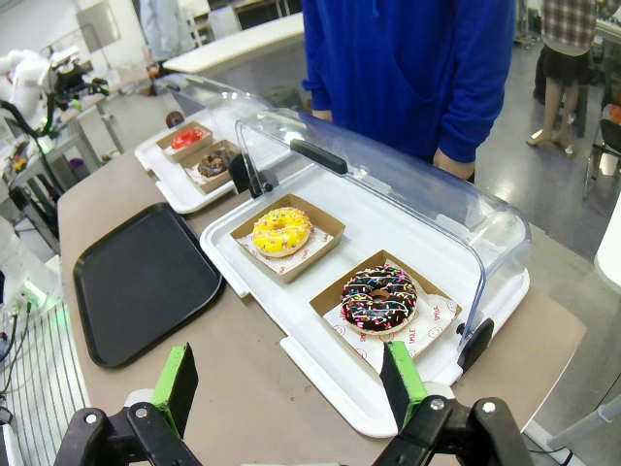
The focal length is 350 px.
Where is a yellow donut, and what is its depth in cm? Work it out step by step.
Pixel: (281, 232)
Endpoints: (257, 248), (305, 215)
Apparent span = √((305 − 257)² + (248 − 215)²) = 58 px
True span ≈ 9.1 cm
Distance = focal length × true span / apparent span = 350 × 9.1 / 58 = 54.9 cm
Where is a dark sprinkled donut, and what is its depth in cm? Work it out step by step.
Pixel: (378, 298)
Endpoints: (342, 299), (416, 299)
Apparent span = 416 − 342 = 74 px
True span ≈ 9.3 cm
Distance = focal length × true span / apparent span = 350 × 9.3 / 74 = 44.0 cm
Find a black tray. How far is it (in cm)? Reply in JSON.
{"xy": [146, 277], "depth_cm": 58.7}
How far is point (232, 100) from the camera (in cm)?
61.3
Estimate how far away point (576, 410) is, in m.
0.84
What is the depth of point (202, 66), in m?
1.38
